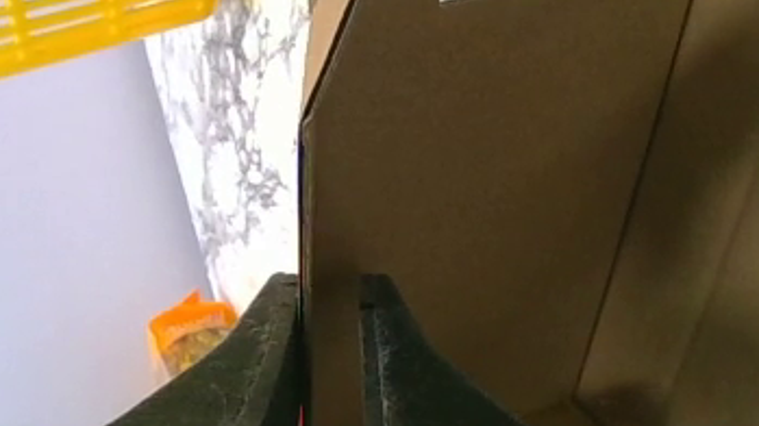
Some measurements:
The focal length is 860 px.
How far do I shift left or right to line up with the box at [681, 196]? Answer: Approximately 2.7 inches to the right.
Along the approach axis only, how far from the fingertips to the box? Answer: The box is 1.0 inches ahead.
